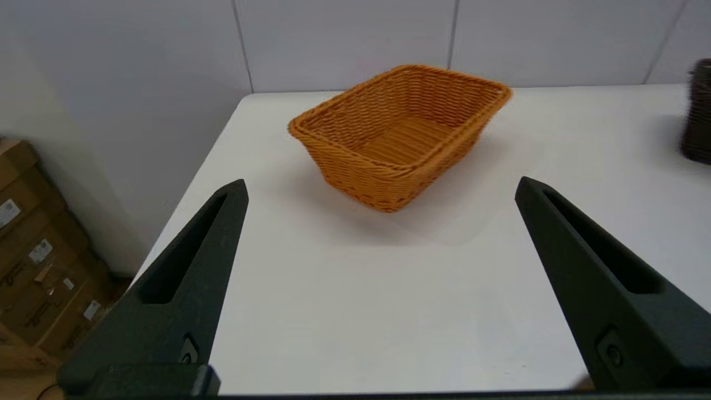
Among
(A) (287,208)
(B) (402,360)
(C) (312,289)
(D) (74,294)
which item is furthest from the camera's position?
(D) (74,294)

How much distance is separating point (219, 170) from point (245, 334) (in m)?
0.279

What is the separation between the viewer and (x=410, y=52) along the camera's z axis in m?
0.679

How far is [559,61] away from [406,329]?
0.639 metres

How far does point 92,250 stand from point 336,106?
36.28 inches

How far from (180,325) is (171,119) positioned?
79.0 centimetres

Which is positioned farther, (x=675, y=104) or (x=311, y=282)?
(x=675, y=104)

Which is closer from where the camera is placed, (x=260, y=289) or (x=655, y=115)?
(x=260, y=289)

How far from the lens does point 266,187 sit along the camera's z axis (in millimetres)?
492

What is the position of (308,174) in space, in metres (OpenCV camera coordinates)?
(-0.076, -0.044, 0.514)

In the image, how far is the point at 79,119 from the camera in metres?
0.741

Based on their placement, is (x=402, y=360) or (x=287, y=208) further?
(x=287, y=208)

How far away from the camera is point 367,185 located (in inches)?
16.33

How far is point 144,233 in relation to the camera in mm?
975

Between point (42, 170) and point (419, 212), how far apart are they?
908 mm

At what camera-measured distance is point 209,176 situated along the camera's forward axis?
513 mm

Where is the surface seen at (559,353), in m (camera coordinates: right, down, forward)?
(0.174, 0.129, 0.311)

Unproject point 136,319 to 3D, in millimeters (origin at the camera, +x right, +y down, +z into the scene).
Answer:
(-43, 22, 69)

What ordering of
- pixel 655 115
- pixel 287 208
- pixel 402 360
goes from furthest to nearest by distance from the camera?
pixel 655 115
pixel 287 208
pixel 402 360

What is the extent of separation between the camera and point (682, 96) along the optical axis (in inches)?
27.11

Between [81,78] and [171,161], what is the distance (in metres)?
0.222

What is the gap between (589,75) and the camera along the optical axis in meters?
0.715

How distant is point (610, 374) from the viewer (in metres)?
0.078
